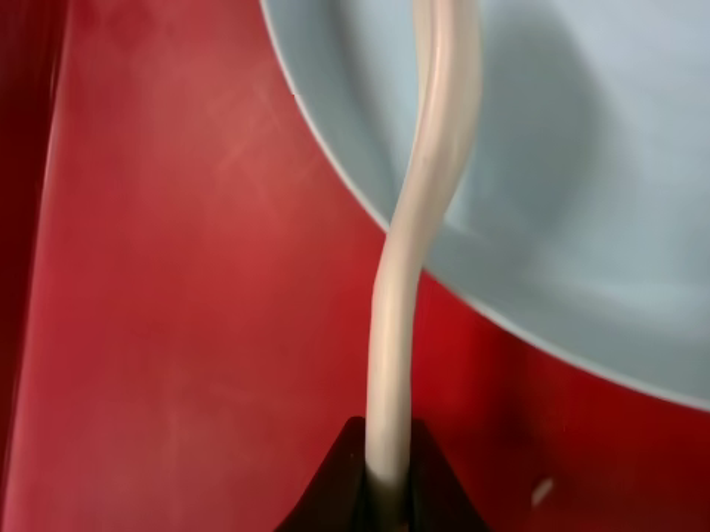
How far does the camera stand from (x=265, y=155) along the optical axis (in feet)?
0.37

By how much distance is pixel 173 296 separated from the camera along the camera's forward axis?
12.4 centimetres

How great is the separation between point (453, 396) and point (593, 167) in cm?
5.5

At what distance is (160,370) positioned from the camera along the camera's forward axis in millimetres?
126

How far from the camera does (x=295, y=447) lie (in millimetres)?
116

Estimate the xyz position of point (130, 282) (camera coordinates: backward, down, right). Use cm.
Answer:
(-12.7, 0.4, -5.8)

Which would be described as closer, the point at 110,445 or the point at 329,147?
the point at 329,147

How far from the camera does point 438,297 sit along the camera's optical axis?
0.10 metres

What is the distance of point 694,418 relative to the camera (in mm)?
90

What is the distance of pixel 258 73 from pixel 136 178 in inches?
1.63

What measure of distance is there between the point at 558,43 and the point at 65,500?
0.17 m

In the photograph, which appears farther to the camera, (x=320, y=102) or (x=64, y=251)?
(x=64, y=251)

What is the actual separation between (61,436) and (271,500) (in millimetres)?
65

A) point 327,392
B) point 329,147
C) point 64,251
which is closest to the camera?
point 329,147

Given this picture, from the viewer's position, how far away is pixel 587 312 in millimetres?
87

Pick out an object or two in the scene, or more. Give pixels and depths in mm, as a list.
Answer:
- white spoon (425, 192): 76 mm
- red tray (182, 296): 123 mm
- pale blue plate (657, 176): 85 mm

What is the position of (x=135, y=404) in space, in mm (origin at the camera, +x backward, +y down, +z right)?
(-129, 36, -57)

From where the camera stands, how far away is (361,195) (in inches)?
3.46
